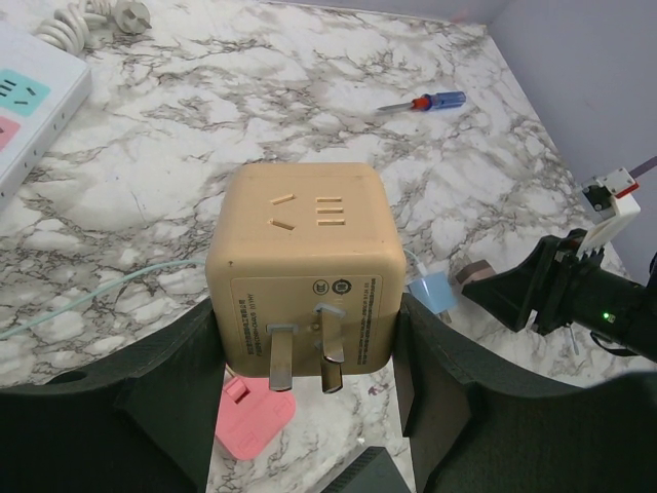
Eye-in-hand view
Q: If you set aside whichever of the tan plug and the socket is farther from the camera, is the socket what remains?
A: no
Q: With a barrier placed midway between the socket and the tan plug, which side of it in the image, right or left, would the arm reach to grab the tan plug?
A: right
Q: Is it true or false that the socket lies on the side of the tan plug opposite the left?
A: false
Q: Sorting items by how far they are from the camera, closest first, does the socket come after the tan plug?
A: yes
